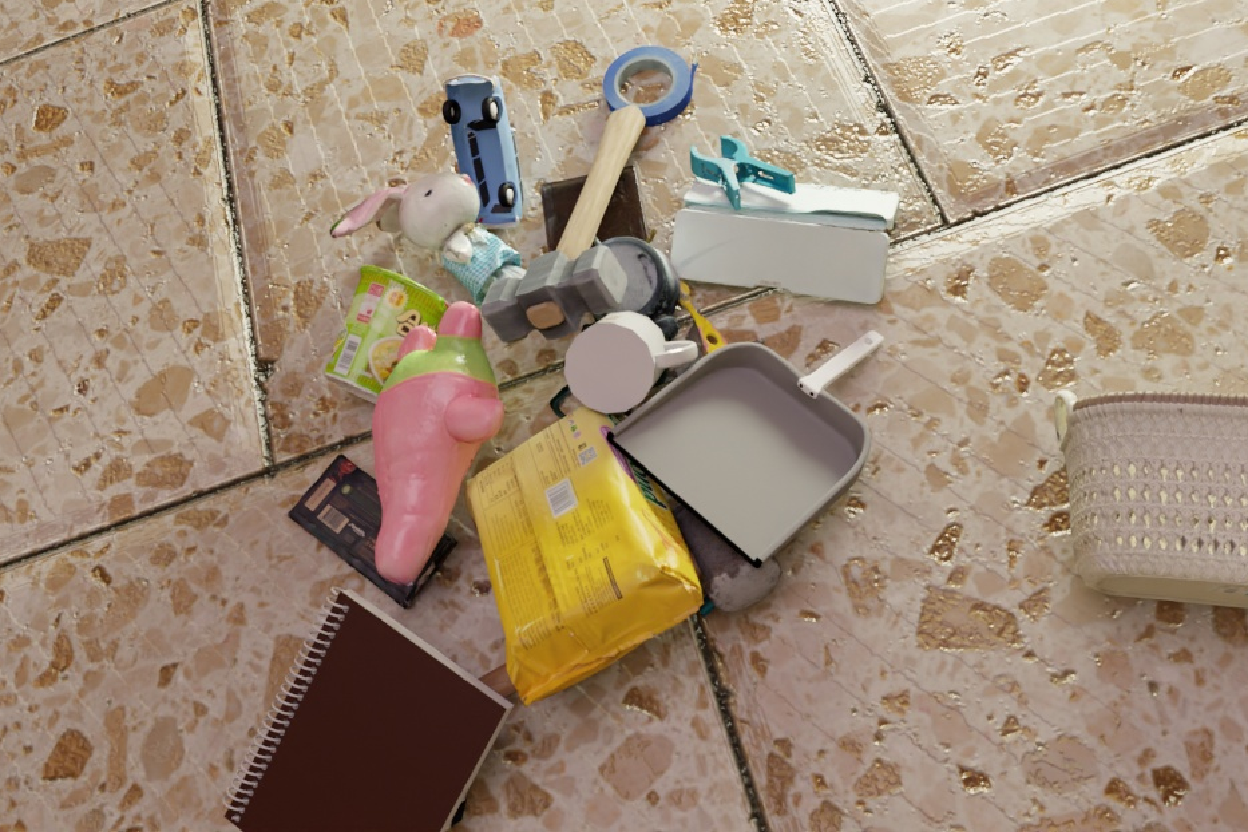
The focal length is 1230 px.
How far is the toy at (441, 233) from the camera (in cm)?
115.4
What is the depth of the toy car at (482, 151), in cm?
119.4
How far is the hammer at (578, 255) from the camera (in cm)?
111.8
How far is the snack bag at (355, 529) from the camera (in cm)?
108.7
